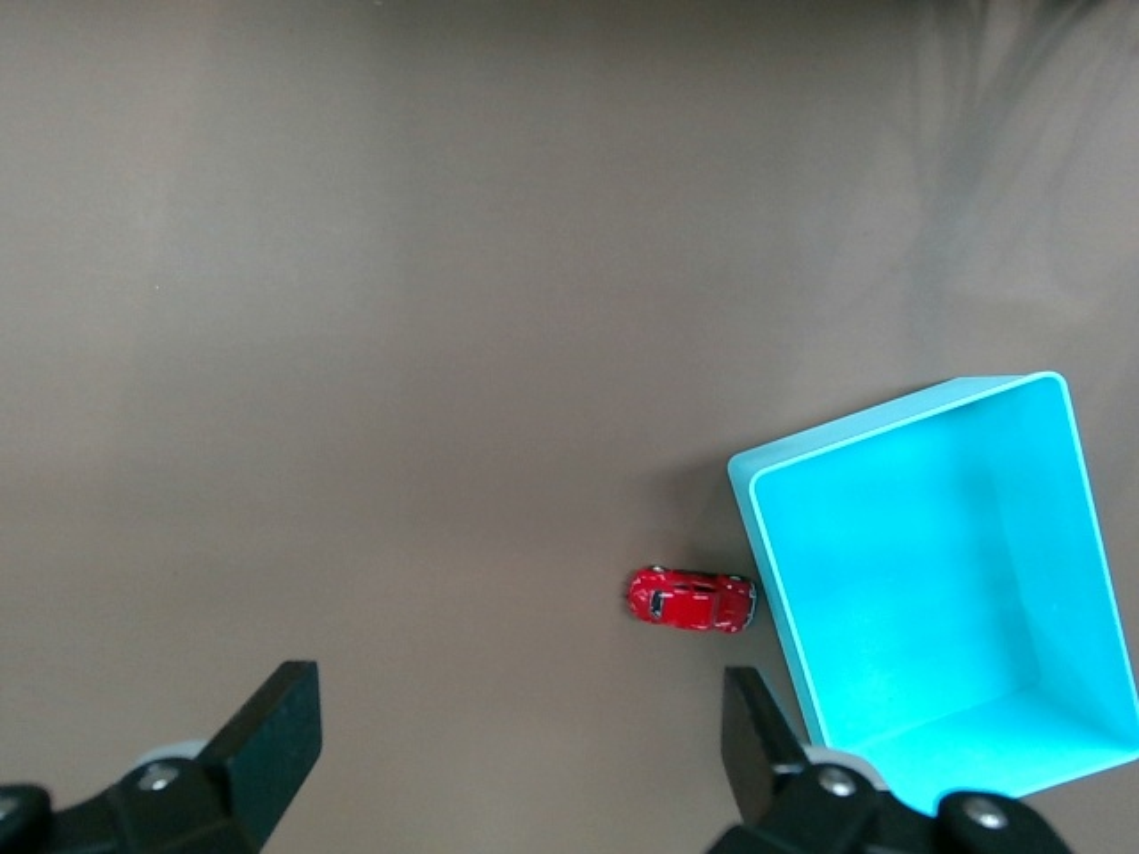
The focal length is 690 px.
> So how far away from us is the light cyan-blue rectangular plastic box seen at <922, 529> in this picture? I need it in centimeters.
around 60.3 cm
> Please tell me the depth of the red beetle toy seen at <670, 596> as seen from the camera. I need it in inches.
around 22.5 in
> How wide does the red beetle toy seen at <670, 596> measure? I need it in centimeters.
around 4.7 cm
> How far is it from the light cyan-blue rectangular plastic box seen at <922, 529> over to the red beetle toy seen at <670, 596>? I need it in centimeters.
around 23.5 cm
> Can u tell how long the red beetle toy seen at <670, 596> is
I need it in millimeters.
around 108 mm
